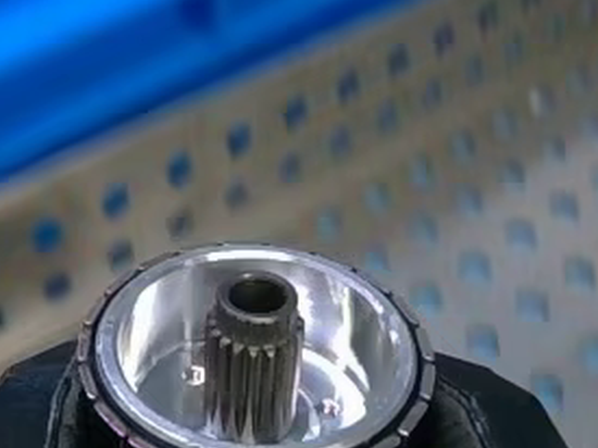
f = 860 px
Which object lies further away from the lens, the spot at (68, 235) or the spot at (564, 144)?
The spot at (564, 144) lies farther out.
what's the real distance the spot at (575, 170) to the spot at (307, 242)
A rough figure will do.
~7 centimetres
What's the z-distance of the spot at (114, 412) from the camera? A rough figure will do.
About 8 centimetres.
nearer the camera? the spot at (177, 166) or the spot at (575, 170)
The spot at (177, 166) is nearer.
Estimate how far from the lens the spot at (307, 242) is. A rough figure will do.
Estimated at 19 centimetres.
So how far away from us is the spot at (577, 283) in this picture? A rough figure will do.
Maybe 19 centimetres.
